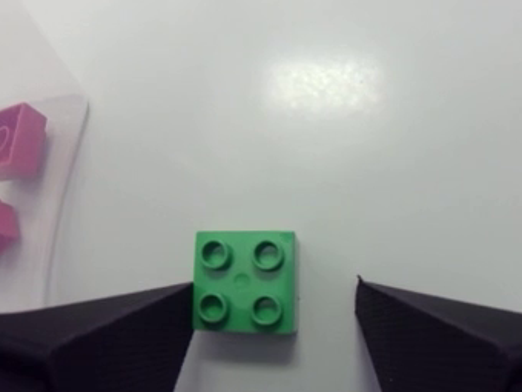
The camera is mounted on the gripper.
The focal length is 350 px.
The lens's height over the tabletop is 0.122 meters.
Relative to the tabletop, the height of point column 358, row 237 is 0.000 meters.
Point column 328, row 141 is 0.000 meters above the tabletop.
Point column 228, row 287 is 0.019 meters above the tabletop.
